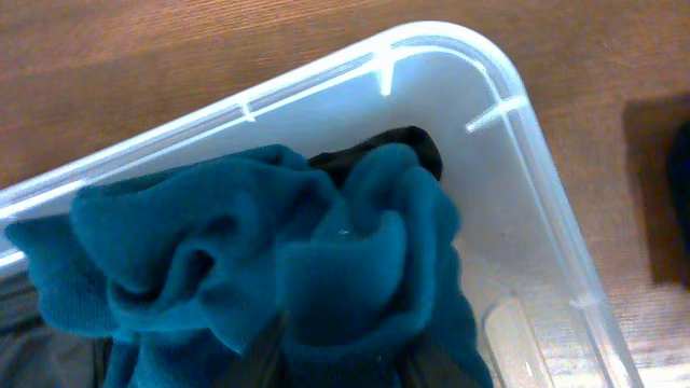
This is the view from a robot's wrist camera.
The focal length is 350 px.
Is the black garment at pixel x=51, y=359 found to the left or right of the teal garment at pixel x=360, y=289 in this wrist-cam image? left
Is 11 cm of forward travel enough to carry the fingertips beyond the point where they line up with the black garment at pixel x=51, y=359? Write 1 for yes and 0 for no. 1
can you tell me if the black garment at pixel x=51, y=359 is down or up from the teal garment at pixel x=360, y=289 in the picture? down
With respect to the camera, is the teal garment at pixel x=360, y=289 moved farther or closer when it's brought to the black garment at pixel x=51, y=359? farther
